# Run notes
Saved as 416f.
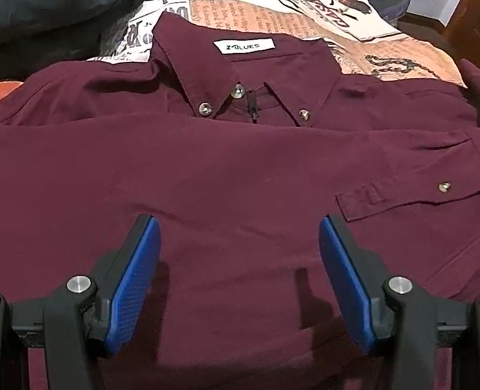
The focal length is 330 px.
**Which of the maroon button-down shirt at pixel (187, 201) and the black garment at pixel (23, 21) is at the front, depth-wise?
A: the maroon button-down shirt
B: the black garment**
A

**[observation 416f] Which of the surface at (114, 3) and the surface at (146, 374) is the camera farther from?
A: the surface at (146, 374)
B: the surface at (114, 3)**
B

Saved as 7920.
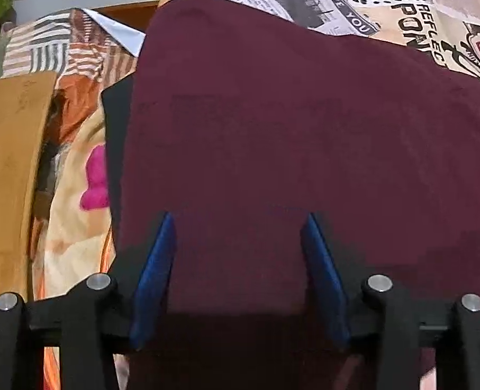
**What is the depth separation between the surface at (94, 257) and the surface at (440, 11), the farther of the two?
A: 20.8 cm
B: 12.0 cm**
B

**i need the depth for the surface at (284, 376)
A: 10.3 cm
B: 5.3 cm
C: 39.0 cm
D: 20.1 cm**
A

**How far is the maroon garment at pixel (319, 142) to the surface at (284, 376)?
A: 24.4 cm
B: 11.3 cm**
B

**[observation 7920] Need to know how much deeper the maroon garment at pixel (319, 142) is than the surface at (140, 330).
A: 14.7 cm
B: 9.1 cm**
B

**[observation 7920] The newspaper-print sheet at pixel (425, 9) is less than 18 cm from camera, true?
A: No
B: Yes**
A

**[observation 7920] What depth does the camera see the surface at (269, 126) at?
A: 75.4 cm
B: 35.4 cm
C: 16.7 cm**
C

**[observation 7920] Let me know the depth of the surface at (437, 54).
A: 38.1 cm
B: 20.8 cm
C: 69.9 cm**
A

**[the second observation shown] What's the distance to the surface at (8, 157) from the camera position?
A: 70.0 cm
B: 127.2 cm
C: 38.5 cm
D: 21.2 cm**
C

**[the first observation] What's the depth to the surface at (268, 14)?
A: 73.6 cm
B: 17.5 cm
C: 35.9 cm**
C

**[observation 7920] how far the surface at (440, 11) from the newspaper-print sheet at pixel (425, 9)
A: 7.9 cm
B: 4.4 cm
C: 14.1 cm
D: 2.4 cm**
B

